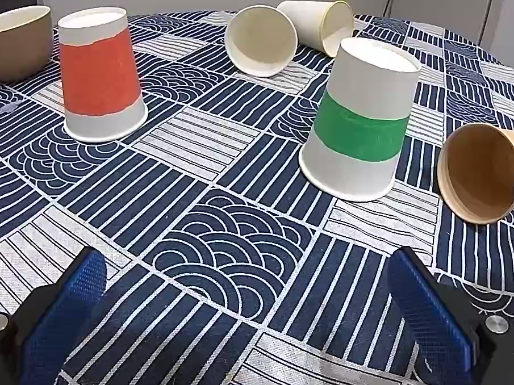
(1) Dragging both straight at the camera, does the orange-banded cup at (102, 90) reach it after the white cup at (260, 37)?
[1] yes
[2] no
Solution: 2
(2) If a robot mixed up left and right and fetched what it thought was the right one of the white cup at (260, 37) and the orange-banded cup at (102, 90) in this image, which would it bring, the orange-banded cup at (102, 90) or the white cup at (260, 37)?
[1] the white cup
[2] the orange-banded cup
Solution: 2
(3) Would the white cup at (260, 37) need a longer hook than the orange-banded cup at (102, 90) to pull it in to the camera?
[1] yes
[2] no
Solution: 1
(4) Sweeping a vertical line from the image's left edge toward its right, would it reach the white cup at (260, 37) before the orange-banded cup at (102, 90)?
[1] yes
[2] no
Solution: 2
